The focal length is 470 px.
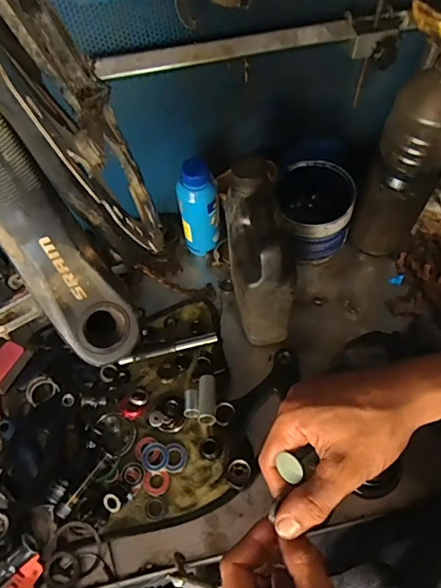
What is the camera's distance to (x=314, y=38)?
45.8 cm

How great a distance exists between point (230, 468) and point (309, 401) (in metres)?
0.204

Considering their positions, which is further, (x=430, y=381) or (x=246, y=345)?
(x=246, y=345)

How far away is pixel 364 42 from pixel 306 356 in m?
0.338

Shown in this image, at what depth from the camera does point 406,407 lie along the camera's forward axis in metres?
0.311

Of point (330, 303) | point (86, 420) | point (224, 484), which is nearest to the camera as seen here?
point (224, 484)

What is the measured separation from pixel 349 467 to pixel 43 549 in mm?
343

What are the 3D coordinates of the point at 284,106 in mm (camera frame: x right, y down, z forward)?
(76, -225, 559)

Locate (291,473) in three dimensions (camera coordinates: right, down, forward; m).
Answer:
(0.051, 0.127, 0.332)

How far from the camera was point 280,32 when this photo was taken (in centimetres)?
44.4

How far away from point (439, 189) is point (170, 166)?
1.259 feet

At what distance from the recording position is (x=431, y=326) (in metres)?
0.537

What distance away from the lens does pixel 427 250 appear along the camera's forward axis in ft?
2.046

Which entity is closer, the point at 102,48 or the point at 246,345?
the point at 102,48

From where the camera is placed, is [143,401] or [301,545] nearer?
[301,545]

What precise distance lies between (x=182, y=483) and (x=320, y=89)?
1.547ft

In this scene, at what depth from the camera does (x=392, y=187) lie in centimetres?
50.9

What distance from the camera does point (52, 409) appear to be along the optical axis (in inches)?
21.53

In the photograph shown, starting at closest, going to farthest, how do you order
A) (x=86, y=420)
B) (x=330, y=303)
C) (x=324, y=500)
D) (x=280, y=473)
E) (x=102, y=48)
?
(x=324, y=500), (x=280, y=473), (x=102, y=48), (x=86, y=420), (x=330, y=303)

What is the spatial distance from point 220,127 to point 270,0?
155 mm

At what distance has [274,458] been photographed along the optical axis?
1.120 ft

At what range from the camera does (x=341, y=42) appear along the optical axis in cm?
46.4

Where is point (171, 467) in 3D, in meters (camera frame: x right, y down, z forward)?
(-0.053, 0.187, 0.503)
